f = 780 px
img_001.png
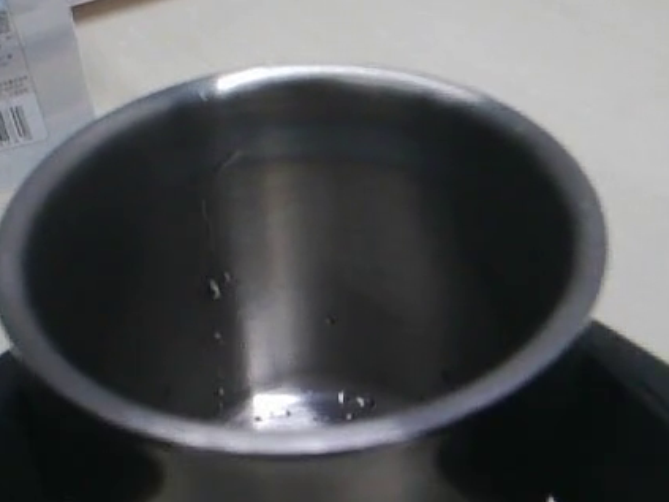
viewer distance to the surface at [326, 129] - 13 cm
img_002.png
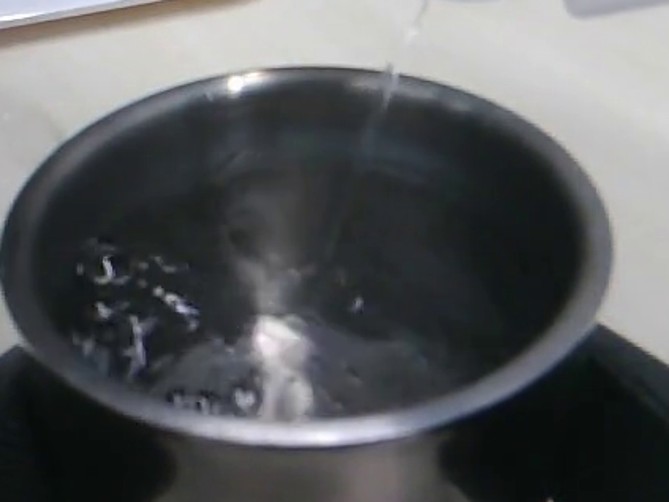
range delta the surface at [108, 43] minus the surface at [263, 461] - 24 cm
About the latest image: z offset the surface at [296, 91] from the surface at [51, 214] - 2 cm
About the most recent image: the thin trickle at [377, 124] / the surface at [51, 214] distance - 6 cm
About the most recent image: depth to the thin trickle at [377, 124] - 14 cm
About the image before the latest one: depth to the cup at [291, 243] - 14 cm
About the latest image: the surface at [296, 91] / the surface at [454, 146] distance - 3 cm
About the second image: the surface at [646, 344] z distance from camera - 20 cm
